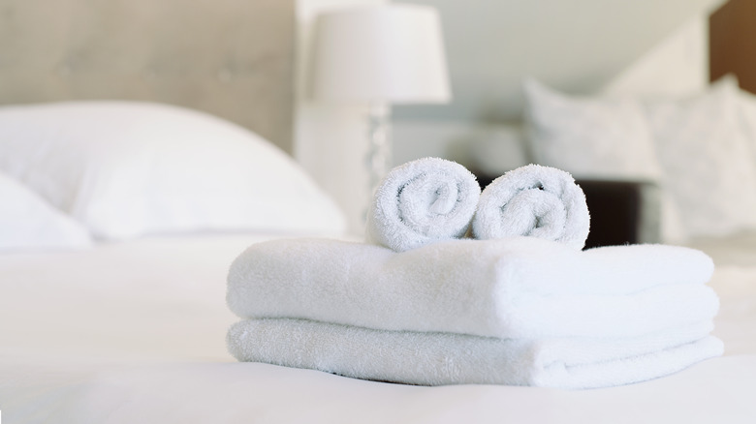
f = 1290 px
(1) What is the direct line distance between the white pillow at pixel (x=589, y=135) and the white lamp shade at pixel (x=380, y=55)?
A) 65 centimeters
B) 38 centimeters
Solution: A) 65 centimeters
(2) Can you tell how far the white lamp shade at pixel (x=380, y=55) is from the camera?
A) 189 centimeters
B) 341 centimeters
Solution: B) 341 centimeters
(3) How far do you reckon point (x=475, y=260) is from point (x=308, y=109)?
A) 218 centimeters
B) 143 centimeters
C) 333 centimeters
D) 94 centimeters
Solution: A) 218 centimeters
(4) Point (x=460, y=50) farther than point (x=475, y=260) by?
A) 1813 centimeters
B) 247 centimeters
C) 933 centimeters
D) 480 centimeters
Solution: B) 247 centimeters
(5) Find the distance between the white pillow at pixel (x=589, y=135) and the camera.
A) 191 centimeters
B) 361 centimeters
Solution: B) 361 centimeters
(6) Need depth of point (x=475, y=8) from the camera.
A) 389 centimeters
B) 227 centimeters
Solution: A) 389 centimeters
